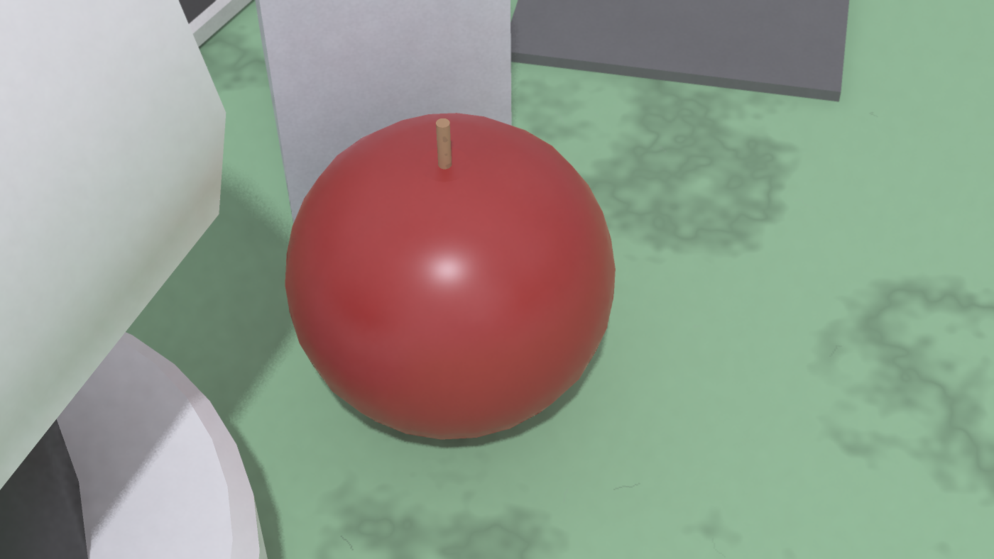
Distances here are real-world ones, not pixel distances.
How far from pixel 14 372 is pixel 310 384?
0.138 meters

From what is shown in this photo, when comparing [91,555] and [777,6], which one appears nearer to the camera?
[91,555]

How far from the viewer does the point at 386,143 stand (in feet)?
0.973

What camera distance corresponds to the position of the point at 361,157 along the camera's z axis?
29.7 cm

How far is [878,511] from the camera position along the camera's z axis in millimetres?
308

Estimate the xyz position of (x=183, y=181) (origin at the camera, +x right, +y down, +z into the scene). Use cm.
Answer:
(-4.4, -1.4, 22.1)

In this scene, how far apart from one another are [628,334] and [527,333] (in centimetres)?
6.0

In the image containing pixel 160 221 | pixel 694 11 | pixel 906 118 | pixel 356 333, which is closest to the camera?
pixel 160 221

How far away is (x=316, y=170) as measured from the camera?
1.133 ft

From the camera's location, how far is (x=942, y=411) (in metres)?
0.324

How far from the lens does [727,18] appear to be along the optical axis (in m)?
0.409

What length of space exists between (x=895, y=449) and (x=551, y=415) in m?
0.070

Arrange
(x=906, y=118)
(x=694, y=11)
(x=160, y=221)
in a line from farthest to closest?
(x=694, y=11) > (x=906, y=118) > (x=160, y=221)

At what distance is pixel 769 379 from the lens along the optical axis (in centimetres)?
33.1

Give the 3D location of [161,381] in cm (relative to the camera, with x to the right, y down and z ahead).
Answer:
(-6.1, 1.9, 28.7)

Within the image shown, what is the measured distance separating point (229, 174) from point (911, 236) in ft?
0.524

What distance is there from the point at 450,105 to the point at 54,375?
0.149 m

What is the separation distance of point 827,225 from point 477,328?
0.115 m

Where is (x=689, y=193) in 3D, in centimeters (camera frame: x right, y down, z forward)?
(4.5, -2.0, 36.9)

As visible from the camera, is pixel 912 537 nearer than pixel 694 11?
Yes

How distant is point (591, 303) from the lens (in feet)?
0.967

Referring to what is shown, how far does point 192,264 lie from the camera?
1.167 ft

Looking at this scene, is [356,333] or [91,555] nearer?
[91,555]
